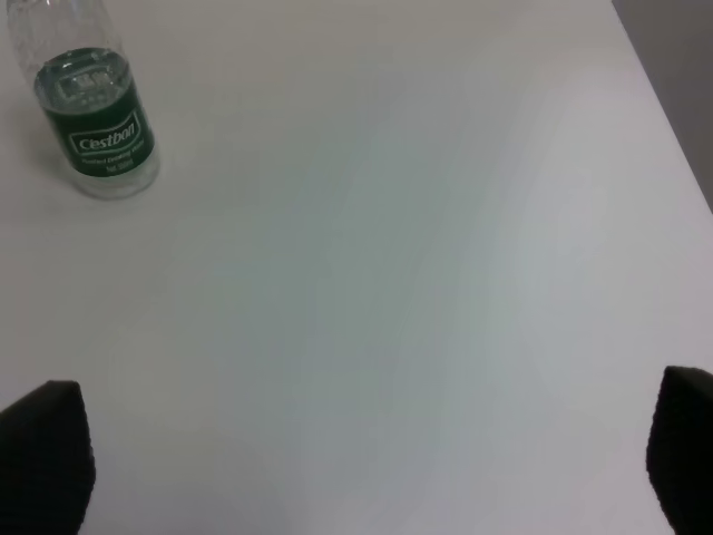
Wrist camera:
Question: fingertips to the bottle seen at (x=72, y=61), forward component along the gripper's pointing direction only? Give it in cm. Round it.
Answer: It's 25 cm.

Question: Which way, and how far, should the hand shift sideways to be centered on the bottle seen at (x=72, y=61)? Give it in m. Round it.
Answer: Best guess: 0.14 m to the left.

